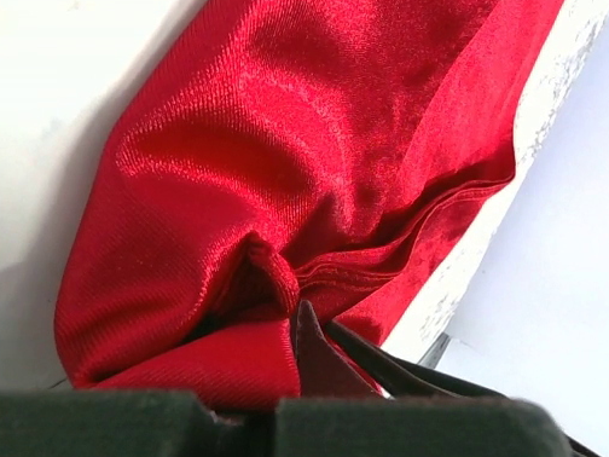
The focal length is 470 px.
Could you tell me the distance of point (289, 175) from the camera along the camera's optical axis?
0.108 meters

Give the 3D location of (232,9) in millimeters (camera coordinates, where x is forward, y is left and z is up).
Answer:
(78, 12, 36)

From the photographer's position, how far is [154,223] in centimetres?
8.0

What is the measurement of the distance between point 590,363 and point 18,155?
2.207ft

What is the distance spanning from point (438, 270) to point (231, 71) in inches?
12.56

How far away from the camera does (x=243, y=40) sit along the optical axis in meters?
0.082

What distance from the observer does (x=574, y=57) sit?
40.6cm

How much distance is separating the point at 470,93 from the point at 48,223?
0.584 feet

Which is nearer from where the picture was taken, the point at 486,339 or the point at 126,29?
the point at 126,29

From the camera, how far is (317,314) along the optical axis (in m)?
0.164

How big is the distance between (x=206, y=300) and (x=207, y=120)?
0.033 metres

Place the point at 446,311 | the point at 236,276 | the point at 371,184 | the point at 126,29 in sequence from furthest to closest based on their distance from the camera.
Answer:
the point at 446,311 > the point at 371,184 > the point at 236,276 > the point at 126,29

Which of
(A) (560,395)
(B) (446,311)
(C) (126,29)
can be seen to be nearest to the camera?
(C) (126,29)

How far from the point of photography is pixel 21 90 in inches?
2.32

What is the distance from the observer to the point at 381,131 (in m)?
0.145

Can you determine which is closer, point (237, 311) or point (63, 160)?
point (63, 160)

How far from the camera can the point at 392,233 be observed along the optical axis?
0.194 metres

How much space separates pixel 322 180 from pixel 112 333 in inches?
2.34

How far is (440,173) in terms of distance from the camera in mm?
218

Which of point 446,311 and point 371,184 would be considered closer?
point 371,184

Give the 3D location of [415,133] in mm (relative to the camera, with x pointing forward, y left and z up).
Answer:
(161, -37, 32)

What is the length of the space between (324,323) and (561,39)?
10.83 inches

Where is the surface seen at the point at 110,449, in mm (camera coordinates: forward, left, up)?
(31, 13, -15)
